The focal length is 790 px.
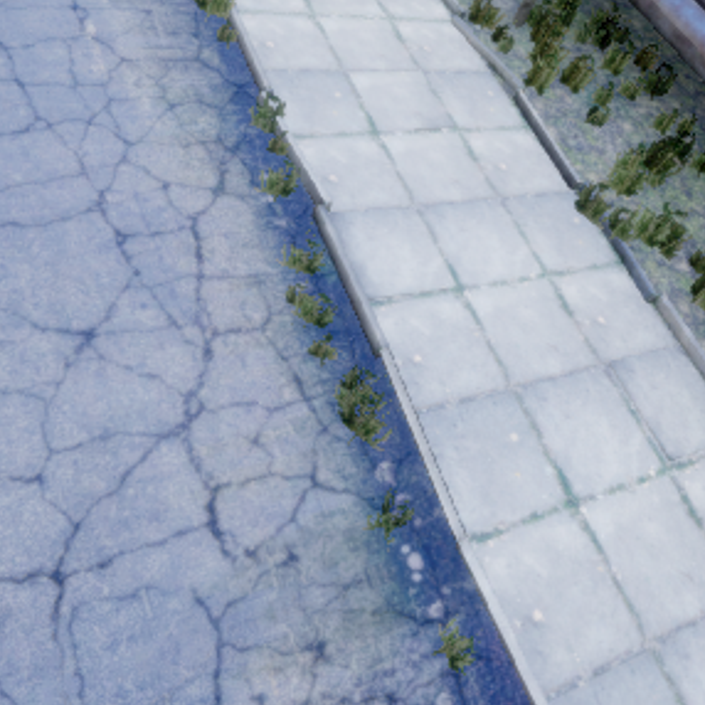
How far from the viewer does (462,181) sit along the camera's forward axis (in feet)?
25.5

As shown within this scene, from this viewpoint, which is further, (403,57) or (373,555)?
(403,57)

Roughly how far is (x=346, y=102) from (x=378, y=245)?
6.47 ft

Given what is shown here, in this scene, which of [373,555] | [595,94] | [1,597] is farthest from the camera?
[595,94]

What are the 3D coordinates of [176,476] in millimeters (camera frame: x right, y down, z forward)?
(-1103, 725, 5390)

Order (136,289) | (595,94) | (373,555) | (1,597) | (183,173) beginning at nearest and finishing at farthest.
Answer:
(1,597)
(373,555)
(136,289)
(183,173)
(595,94)

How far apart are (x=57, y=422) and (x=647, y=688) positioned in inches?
165

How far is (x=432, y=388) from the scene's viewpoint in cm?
632

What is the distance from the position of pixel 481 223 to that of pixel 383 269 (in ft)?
4.47

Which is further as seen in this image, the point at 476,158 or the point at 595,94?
the point at 595,94

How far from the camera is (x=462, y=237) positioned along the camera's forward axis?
7.33 meters

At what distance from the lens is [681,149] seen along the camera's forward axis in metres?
9.06

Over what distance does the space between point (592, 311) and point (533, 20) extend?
192 inches

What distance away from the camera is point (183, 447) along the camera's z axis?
5.50m

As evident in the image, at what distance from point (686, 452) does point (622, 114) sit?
4.74 metres

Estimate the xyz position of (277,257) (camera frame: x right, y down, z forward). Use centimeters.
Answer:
(-61, -84, 657)

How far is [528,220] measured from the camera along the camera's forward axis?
25.4 feet

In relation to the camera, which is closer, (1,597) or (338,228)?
(1,597)

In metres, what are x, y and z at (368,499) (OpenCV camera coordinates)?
(0.13, 0.93, 5.68)

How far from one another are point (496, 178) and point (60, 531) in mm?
5168

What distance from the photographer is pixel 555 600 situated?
5.68m

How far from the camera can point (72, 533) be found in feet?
16.6

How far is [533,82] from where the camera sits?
907 centimetres
